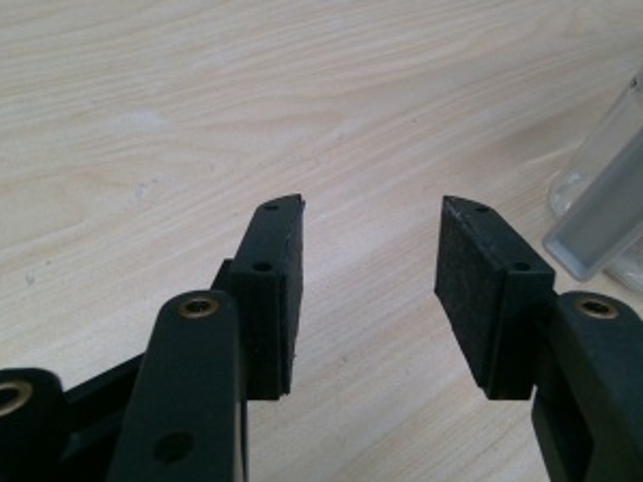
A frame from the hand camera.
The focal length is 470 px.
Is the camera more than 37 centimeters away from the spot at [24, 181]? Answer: Nope.
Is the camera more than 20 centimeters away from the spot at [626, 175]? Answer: Nope.
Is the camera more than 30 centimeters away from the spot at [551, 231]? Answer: Nope.
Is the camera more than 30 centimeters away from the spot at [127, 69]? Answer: Nope.
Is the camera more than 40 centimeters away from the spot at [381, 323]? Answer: Nope.
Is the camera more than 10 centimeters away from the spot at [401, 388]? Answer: Yep.
